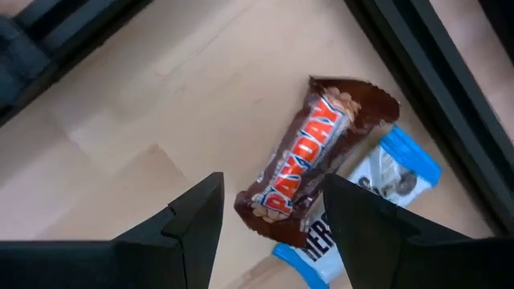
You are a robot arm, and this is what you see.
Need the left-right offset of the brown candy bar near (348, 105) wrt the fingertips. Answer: right by 1.2in
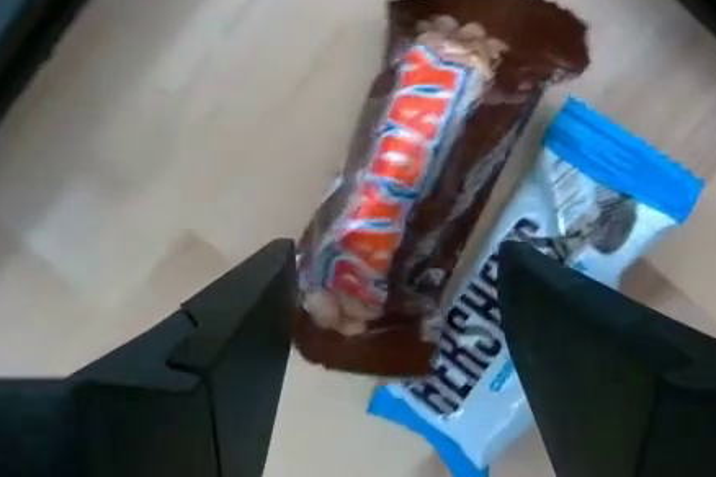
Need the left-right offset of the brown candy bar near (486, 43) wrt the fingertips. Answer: right by 0.6in
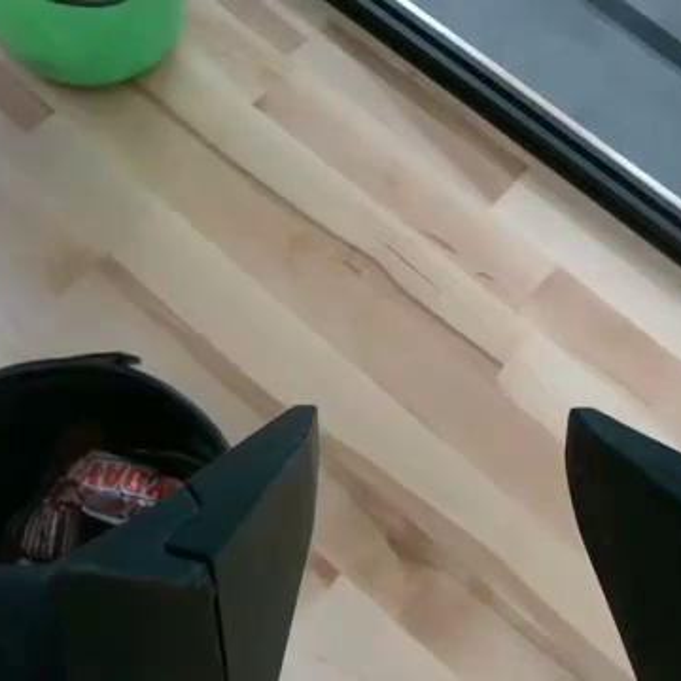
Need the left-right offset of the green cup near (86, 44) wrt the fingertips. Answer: left by 7.3in
